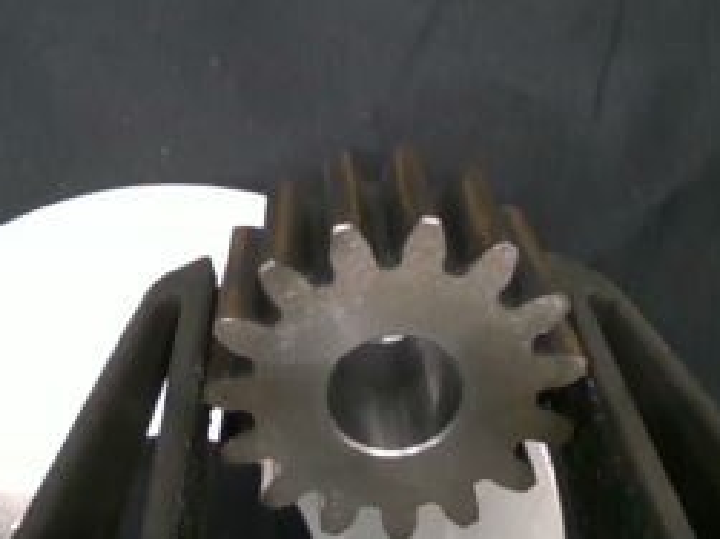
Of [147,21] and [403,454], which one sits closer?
[403,454]

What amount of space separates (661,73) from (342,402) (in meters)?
0.097

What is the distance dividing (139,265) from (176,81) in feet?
0.111

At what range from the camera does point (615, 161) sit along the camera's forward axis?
0.168m

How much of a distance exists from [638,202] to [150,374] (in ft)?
0.333

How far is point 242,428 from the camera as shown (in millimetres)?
102

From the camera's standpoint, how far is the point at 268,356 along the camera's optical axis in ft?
0.322

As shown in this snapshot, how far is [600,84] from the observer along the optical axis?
168 mm

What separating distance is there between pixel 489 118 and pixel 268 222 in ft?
0.235

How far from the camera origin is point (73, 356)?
0.158 meters

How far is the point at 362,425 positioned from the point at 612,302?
0.032 metres

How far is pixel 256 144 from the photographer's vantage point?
166 mm

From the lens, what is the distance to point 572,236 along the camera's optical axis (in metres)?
0.168

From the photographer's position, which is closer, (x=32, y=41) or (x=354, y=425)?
(x=354, y=425)

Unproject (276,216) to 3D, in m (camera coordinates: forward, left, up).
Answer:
(0.108, 0.010, 0.006)

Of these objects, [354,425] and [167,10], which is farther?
[167,10]

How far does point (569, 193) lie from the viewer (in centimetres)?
16.8

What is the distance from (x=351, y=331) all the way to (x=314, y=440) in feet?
0.044

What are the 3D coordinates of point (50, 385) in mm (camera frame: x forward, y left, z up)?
(158, 54, -20)

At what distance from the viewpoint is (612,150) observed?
0.168 m

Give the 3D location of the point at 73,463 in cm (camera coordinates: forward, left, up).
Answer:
(8.4, 2.7, -1.8)
